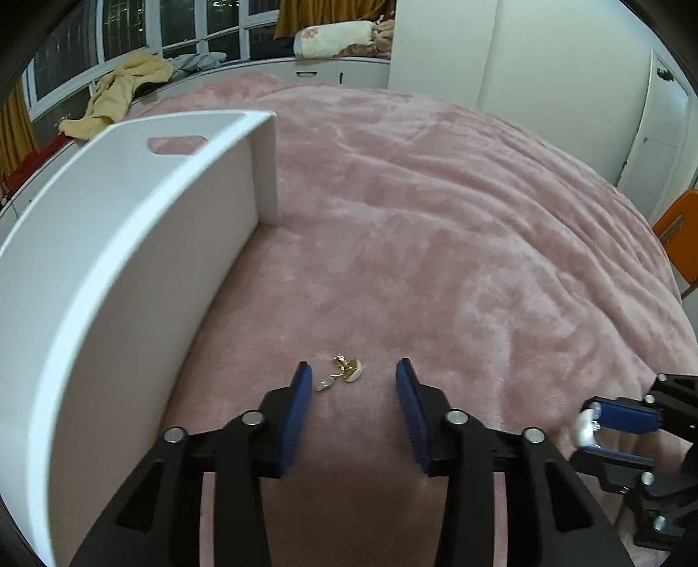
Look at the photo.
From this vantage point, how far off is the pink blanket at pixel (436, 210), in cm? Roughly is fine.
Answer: About 22 centimetres
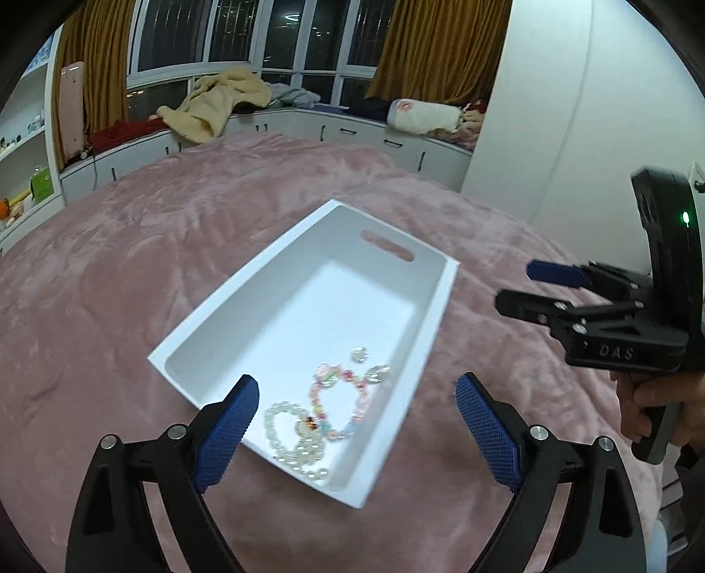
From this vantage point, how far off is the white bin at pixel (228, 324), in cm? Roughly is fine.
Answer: About 23 centimetres
